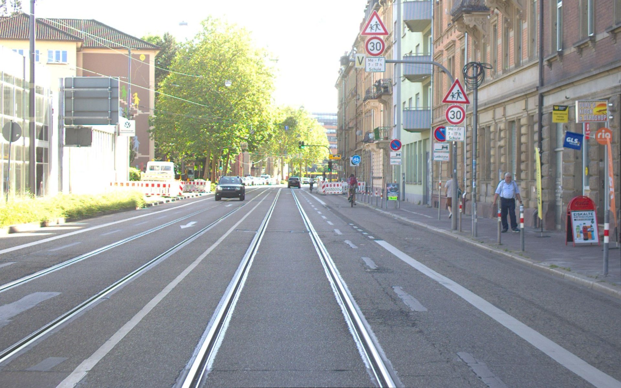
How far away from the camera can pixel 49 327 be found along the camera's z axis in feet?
36.1

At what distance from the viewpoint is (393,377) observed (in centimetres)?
847

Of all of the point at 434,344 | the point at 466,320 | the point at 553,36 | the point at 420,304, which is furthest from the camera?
the point at 553,36

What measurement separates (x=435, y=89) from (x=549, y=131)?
2814cm

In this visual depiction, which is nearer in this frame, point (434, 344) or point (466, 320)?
point (434, 344)

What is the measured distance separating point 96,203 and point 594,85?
20.6 metres

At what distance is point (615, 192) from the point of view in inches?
1041

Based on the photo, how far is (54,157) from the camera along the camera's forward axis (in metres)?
57.6

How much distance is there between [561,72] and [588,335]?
831 inches

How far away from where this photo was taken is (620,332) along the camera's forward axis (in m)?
11.6

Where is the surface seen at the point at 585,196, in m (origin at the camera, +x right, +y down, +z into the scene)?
(7.14, 0.16, 28.61)

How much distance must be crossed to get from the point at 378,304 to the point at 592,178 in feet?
54.4

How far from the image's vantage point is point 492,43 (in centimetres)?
4239

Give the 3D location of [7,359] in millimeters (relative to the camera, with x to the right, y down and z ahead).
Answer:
(-2490, 1391, 9181)

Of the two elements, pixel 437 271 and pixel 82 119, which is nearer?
pixel 437 271

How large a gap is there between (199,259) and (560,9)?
51.9 ft

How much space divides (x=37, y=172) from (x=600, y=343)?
150 feet

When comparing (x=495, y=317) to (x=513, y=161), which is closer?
(x=495, y=317)

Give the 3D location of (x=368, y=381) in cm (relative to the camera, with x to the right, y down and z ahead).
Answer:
(46, 145, 842)

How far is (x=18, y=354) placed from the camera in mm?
9432

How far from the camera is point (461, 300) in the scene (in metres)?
14.0

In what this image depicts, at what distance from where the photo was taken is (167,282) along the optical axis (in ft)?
51.4

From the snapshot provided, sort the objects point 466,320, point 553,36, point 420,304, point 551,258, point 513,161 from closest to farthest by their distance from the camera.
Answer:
point 466,320 → point 420,304 → point 551,258 → point 553,36 → point 513,161
